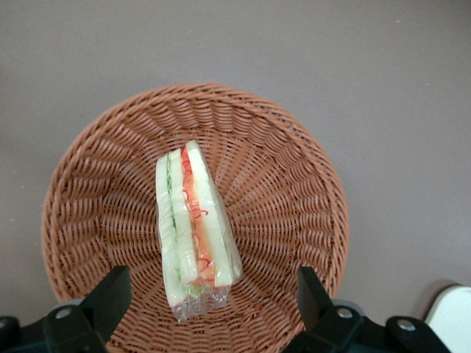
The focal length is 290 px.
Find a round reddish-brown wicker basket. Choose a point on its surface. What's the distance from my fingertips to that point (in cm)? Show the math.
Where the fingertips would meet: at (216, 271), depth ≈ 16.3 cm
Round reddish-brown wicker basket: at (275, 176), depth ≈ 31.3 cm
Forward = object depth − fingertip depth = 31.3 − 16.3 = 15.0 cm
Right of the fingertips ≈ 5.4 cm
Down from the fingertips ≈ -5.6 cm
Straight-line distance = √(forward² + right² + down²) = √(15.0² + 5.4² + (-5.6)²) = 16.9 cm
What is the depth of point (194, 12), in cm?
30.7
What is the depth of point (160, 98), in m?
0.256
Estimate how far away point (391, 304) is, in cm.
34.8
